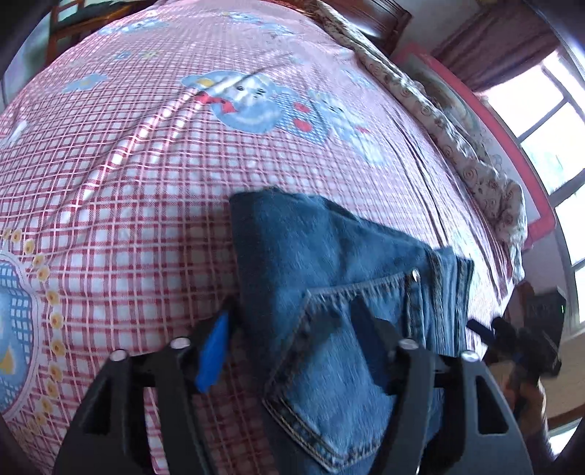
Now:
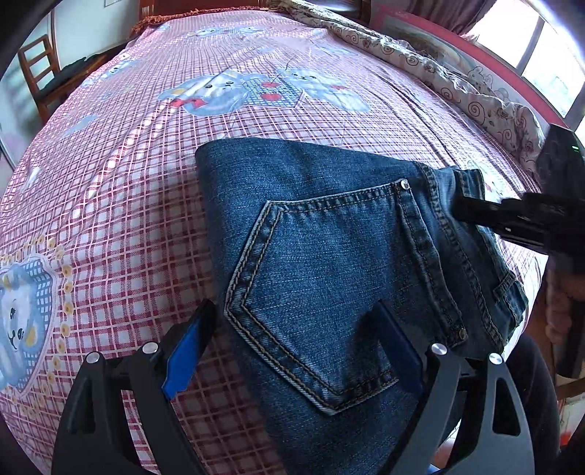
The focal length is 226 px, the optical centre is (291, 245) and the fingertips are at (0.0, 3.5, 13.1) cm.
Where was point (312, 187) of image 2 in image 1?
[344, 276]
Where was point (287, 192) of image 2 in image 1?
[324, 279]
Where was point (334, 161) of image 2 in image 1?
[367, 247]
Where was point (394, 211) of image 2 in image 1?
[402, 302]
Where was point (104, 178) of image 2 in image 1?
[105, 177]
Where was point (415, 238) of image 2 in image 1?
[412, 328]
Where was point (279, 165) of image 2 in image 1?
[322, 247]
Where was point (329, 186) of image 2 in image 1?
[358, 276]
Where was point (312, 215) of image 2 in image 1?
[342, 306]
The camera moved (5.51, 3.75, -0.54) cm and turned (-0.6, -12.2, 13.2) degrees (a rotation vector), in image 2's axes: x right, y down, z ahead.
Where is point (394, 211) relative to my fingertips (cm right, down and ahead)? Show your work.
Same point in image 1: (402, 302)
Lens distortion: too large to triangulate
Depth by eye: about 13.1 cm
Right of the camera: about 6.4 cm
Down from the camera: about -2.2 cm
Offset = (right, down, depth) - fingertips = (6.4, -2.2, 13.1) - (0.0, 3.5, 13.1) = (6.4, -5.7, 0.0) cm
If I closed now, would that point be between the fingertips? no
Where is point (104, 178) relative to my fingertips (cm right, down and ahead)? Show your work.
Same point in image 1: (105, 177)
Lens distortion: too large to triangulate
Depth by eye: about 13.9 cm
Right of the camera: about -16.4 cm
Down from the camera: about -5.9 cm
Offset = (right, down, depth) - fingertips = (-16.4, -5.9, 13.9) - (0.0, 3.5, 13.1) = (-16.4, -9.4, 0.8) cm
If I closed now, would that point be between the fingertips? no
